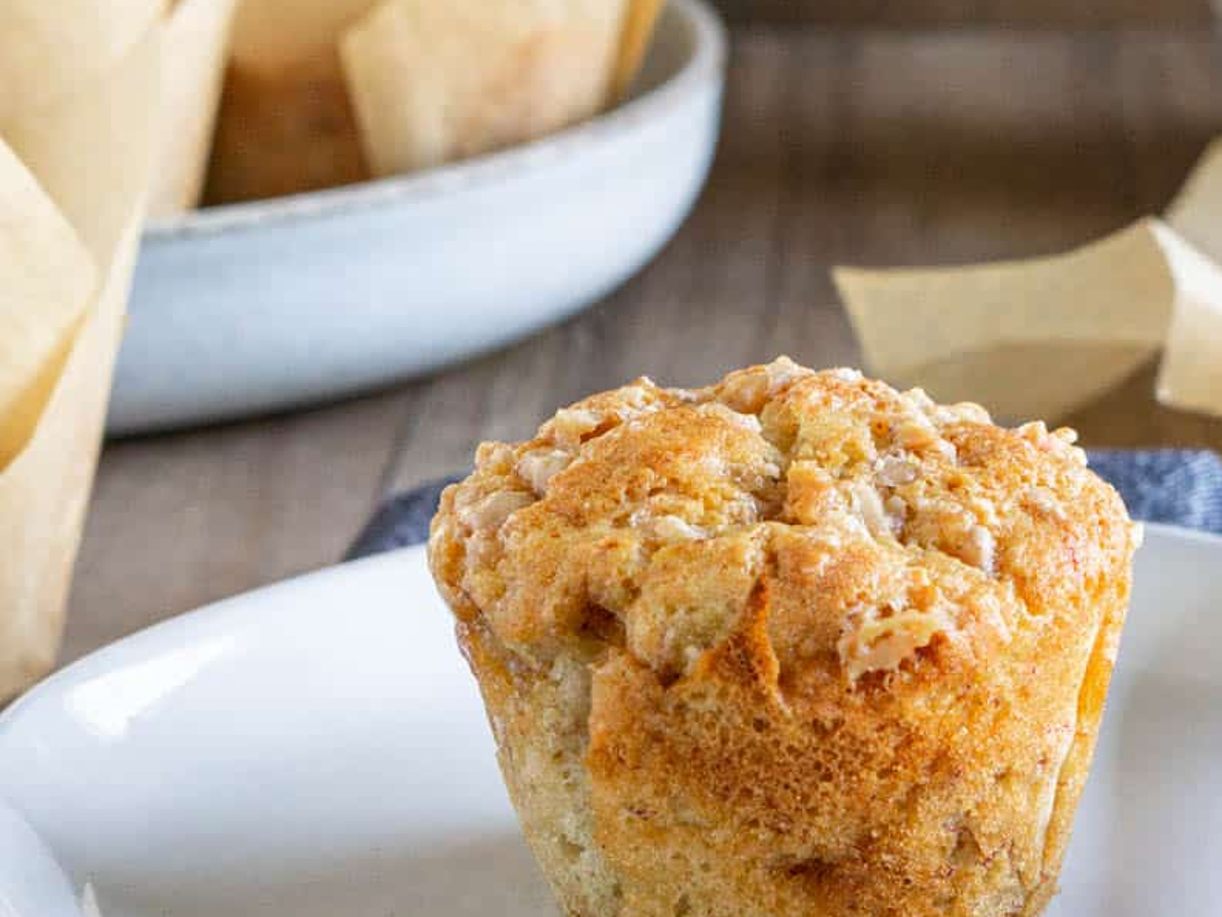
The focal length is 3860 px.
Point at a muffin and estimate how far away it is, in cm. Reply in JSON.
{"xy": [790, 663], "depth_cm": 41.7}
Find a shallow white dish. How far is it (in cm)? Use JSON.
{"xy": [417, 255], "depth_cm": 62.4}
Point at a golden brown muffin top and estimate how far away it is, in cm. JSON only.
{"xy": [775, 525], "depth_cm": 42.3}
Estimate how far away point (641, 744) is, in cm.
42.4
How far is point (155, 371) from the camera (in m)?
0.614
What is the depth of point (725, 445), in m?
0.440
